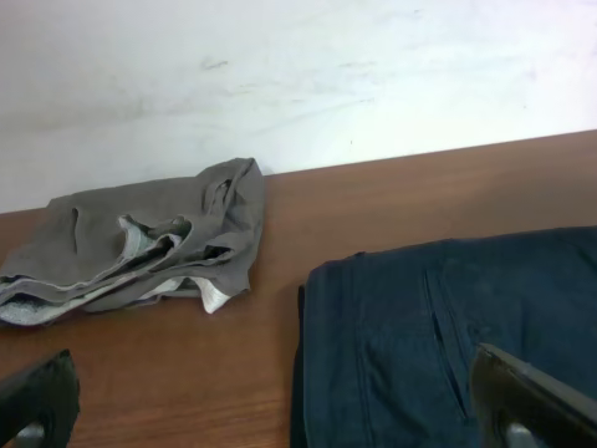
How far forward must the end effector still travel before its fingertips draw even with the navy garment @ (557, 294)?
Answer: about 19.2 cm
Which direction and how far sideways to align the fingertips with the navy garment @ (557, 294)?
Answer: right 22.6 cm
